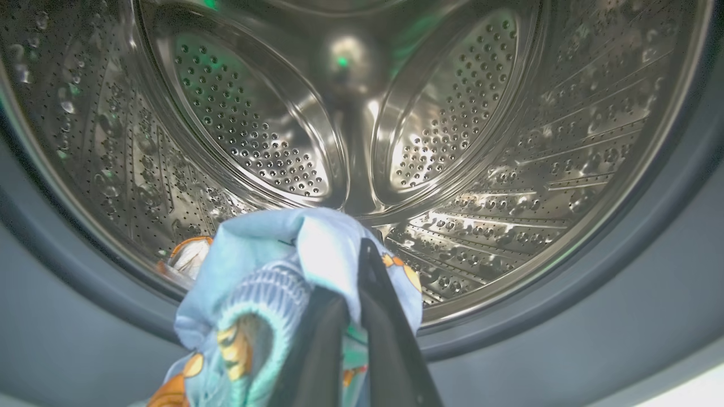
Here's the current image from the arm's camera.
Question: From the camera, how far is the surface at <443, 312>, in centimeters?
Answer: 21.8 cm

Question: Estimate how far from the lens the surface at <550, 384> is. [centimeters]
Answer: 14.3 cm

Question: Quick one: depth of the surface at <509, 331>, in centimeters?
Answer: 17.7 cm

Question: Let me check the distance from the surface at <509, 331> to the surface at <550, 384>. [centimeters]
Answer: 3.6 cm

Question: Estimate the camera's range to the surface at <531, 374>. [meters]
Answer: 0.153 m

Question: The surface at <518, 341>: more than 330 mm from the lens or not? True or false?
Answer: false

